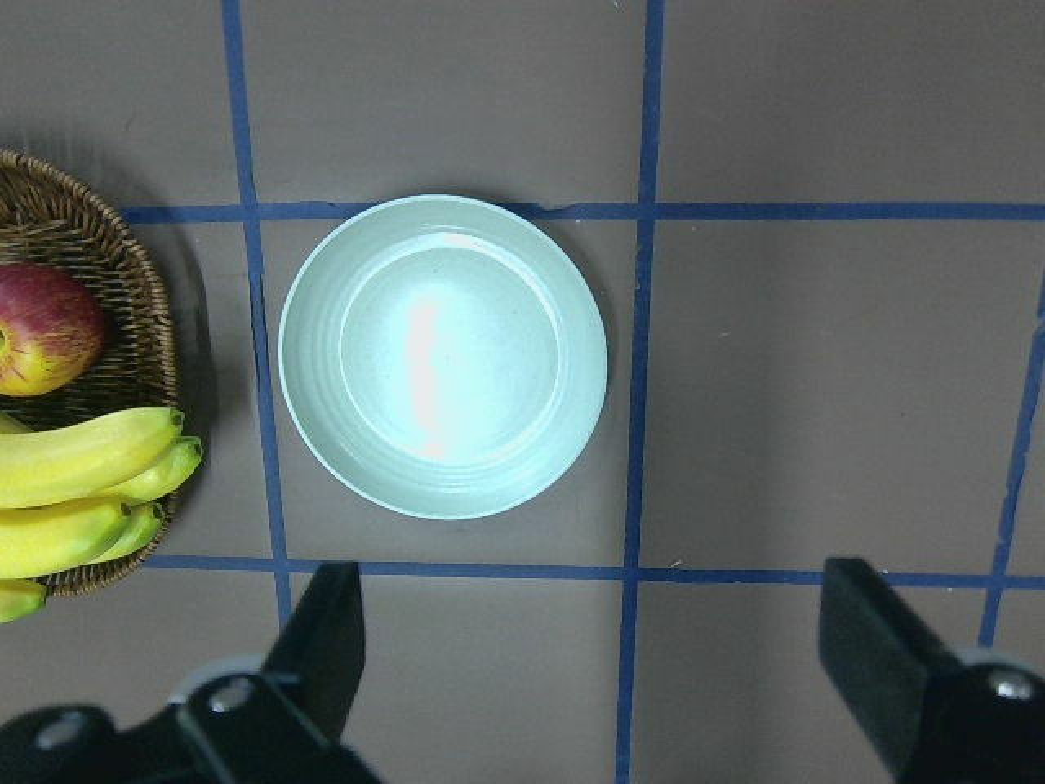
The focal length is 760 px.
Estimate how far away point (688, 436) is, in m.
0.48
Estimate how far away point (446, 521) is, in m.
0.51
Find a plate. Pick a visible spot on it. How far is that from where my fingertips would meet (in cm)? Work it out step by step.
Where the fingertips would meet: pixel (590, 575), depth ≈ 15.9 cm
Plate: pixel (444, 338), depth ≈ 46.9 cm
Ahead = object depth - fingertip depth = 46.9 - 15.9 = 31.0 cm
Right of the fingertips ≈ -6.7 cm
Down from the fingertips ≈ -7.0 cm
Distance = √(ahead² + right² + down²) = √(31.0² + (-6.7)² + (-7.0)²) = 32.5 cm
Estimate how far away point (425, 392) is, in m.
0.48
